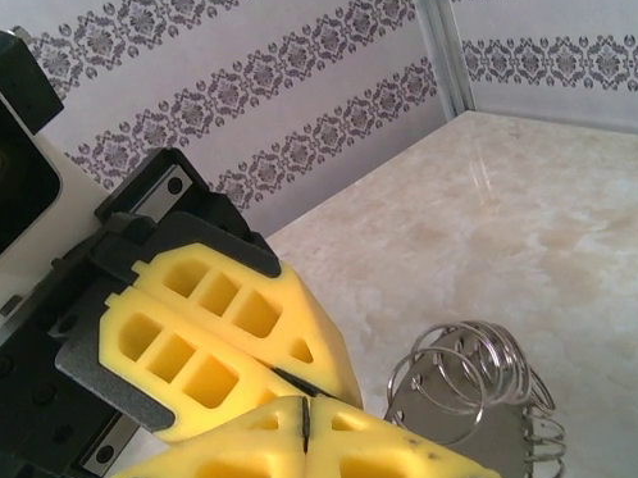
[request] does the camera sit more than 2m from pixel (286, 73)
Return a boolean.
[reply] False
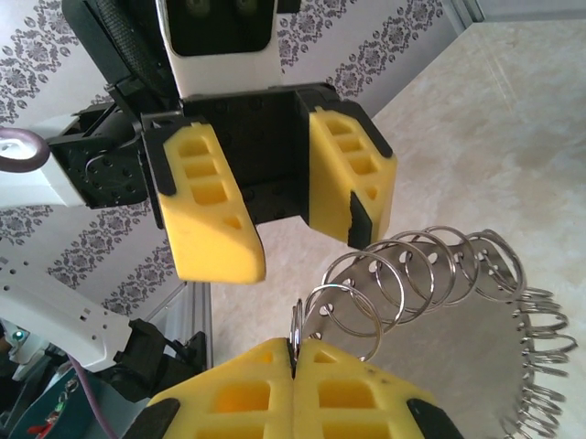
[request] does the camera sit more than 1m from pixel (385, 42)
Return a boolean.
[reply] False
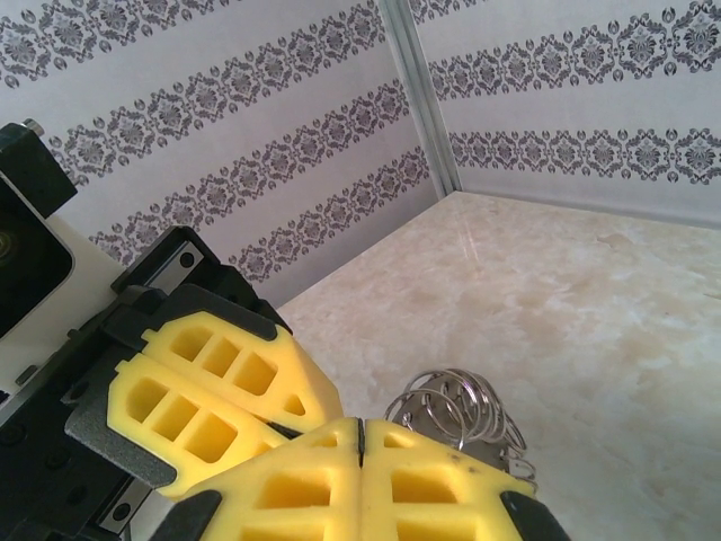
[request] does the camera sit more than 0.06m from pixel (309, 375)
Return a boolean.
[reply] True
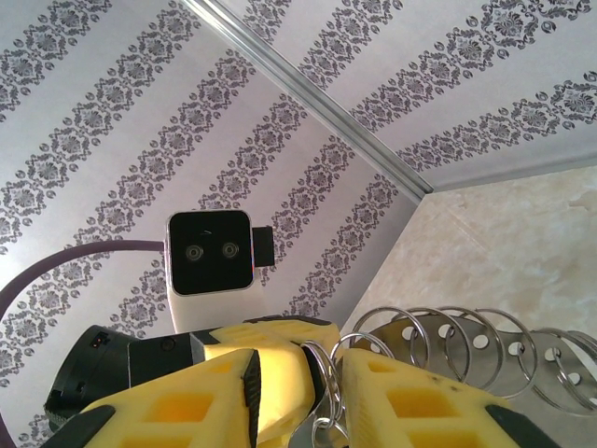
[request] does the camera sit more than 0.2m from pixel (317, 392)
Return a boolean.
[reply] False
